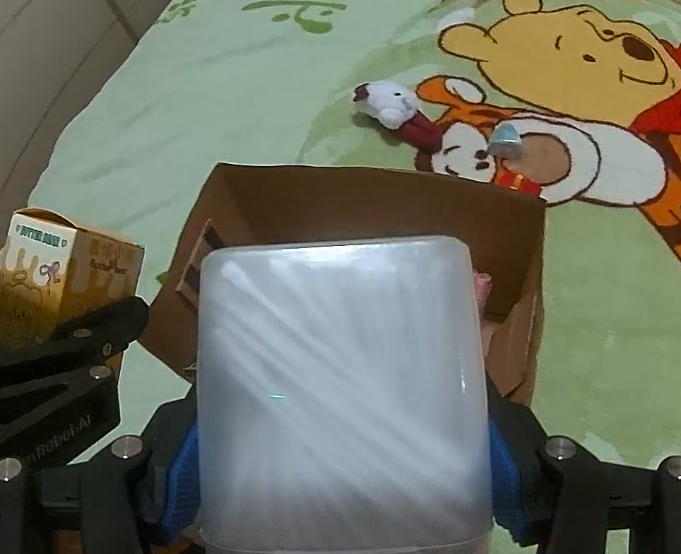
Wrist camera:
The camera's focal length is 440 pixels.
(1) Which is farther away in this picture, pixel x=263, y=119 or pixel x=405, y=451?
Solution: pixel x=263, y=119
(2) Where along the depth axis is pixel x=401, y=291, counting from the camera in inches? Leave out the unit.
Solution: 3.5
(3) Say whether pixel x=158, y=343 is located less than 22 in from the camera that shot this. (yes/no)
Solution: yes
